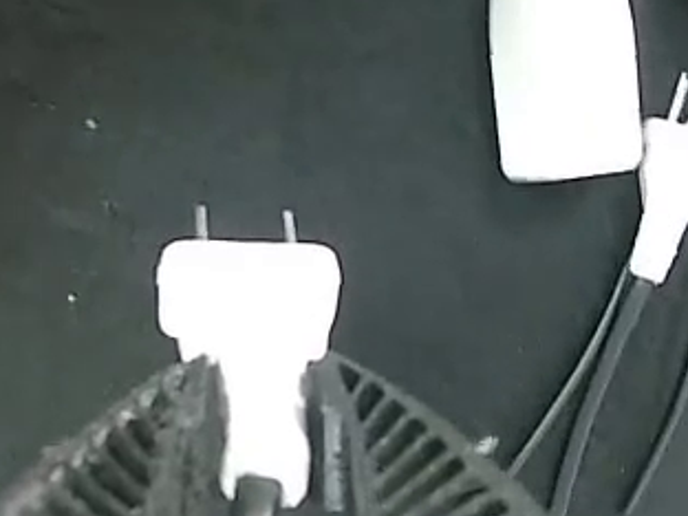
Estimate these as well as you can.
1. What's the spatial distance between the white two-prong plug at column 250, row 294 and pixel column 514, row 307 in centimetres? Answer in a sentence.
The real-world distance between the white two-prong plug at column 250, row 294 and pixel column 514, row 307 is approximately 13.7 centimeters.
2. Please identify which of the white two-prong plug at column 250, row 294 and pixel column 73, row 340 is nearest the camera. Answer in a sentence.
Between pixel column 73, row 340 and the white two-prong plug at column 250, row 294, the nearer to the camera turns out to be the white two-prong plug at column 250, row 294.
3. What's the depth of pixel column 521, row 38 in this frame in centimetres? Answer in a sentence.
Pixel column 521, row 38 sits 23.6 centimeters from the camera.
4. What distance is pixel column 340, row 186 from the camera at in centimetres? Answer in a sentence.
Judging by eye, pixel column 340, row 186 is 23.7 centimeters from the camera.
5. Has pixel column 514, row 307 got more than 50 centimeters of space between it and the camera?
nope
